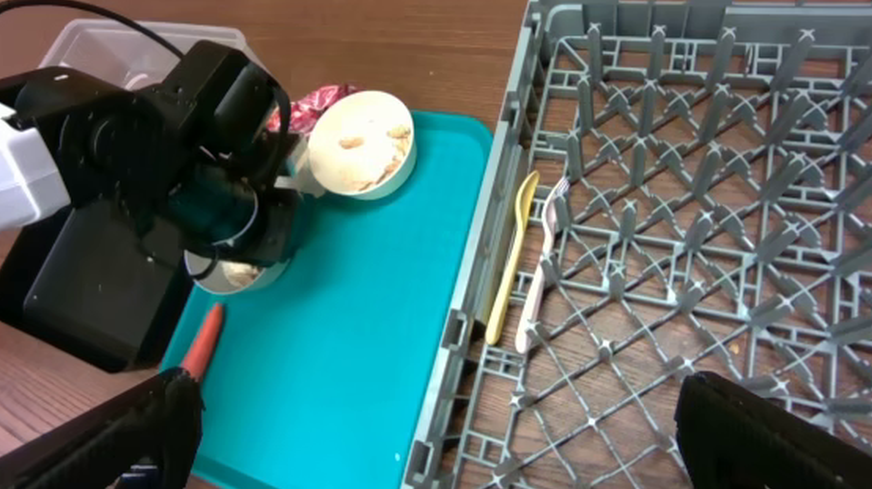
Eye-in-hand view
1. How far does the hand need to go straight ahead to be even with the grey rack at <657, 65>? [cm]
Close to 40.5 cm.
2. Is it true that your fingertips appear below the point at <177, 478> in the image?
No.
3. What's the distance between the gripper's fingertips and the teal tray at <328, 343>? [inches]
The teal tray at <328, 343> is 17.2 in away.
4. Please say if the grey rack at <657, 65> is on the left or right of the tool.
Easy: right.
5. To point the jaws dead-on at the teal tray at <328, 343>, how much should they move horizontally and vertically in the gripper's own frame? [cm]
You'd move 11.1 cm to the left and 26.0 cm down.
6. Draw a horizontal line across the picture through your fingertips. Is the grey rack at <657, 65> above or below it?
In the picture, the grey rack at <657, 65> is above the fingertips.
